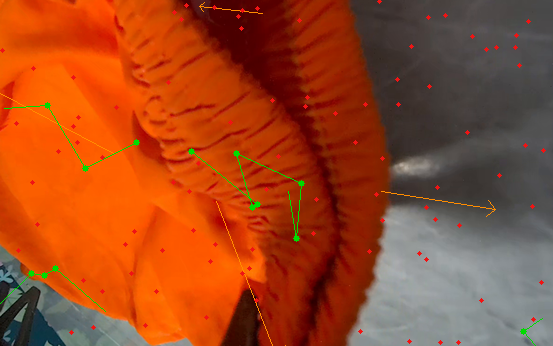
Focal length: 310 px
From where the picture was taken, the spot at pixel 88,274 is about 0.27 meters away.
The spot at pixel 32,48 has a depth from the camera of 0.13 meters.
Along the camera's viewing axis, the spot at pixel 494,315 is 0.10 meters out.
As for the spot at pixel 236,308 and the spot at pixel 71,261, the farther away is the spot at pixel 71,261.
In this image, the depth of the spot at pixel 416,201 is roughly 0.10 meters.
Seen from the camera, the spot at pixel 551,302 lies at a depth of 0.09 meters.
